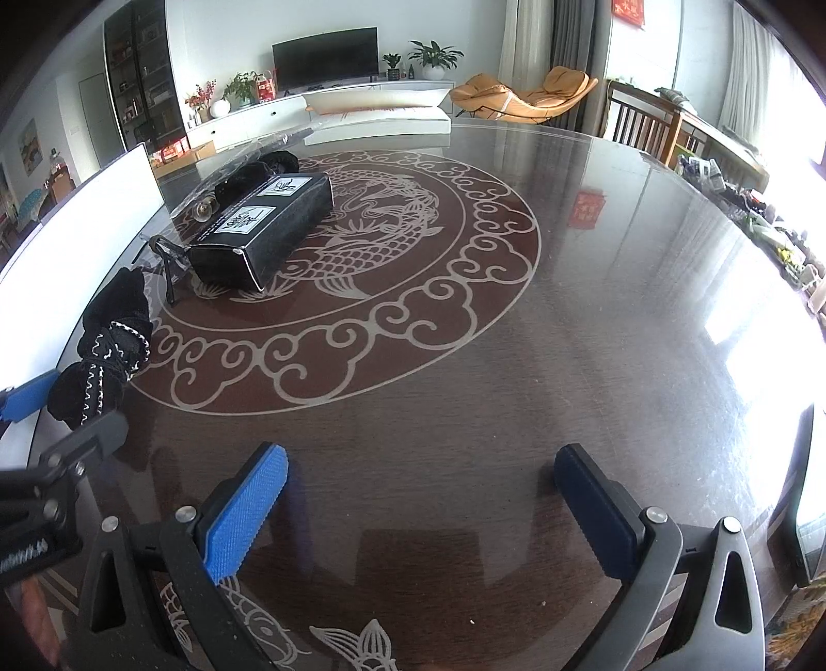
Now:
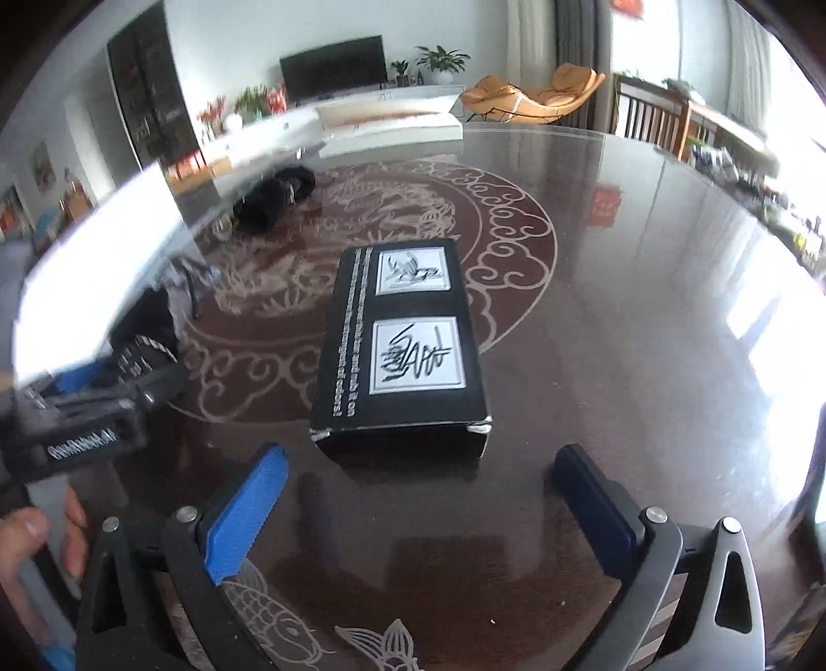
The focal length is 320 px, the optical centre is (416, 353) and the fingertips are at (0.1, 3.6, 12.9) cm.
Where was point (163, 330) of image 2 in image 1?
[137, 315]
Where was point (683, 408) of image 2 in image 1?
[664, 410]
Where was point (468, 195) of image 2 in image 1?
[453, 189]
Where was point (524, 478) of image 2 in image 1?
[505, 475]
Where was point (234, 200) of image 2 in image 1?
[217, 181]
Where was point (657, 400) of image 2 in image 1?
[638, 401]
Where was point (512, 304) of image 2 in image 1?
[494, 298]
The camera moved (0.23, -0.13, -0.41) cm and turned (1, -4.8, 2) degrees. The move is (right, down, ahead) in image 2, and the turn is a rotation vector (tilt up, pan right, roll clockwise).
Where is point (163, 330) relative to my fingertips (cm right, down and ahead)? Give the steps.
Match in image 1: (137, 315)
Lens distortion: too large to triangulate
Depth by eye ≈ 15.0 cm
Right of the camera ≈ -15.5 cm
Down from the camera ≈ -1.4 cm
Offset = (right, down, depth) − fingertips = (-15.5, -1.4, 15.0) − (0.1, 3.6, 12.9) = (-15.6, -5.0, 2.1) cm
Is that point where the fingertips would close? no
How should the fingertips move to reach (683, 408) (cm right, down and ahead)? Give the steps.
Match in image 1: (664, 410)
Lens distortion: too large to triangulate
Depth by eye ≈ 11.9 cm
Right of the camera ≈ 13.6 cm
Down from the camera ≈ 2.8 cm
Offset = (right, down, depth) − fingertips = (13.6, 2.8, 11.9) − (0.1, 3.6, 12.9) = (13.5, -0.8, -1.0) cm
Is that point where the fingertips would close? no
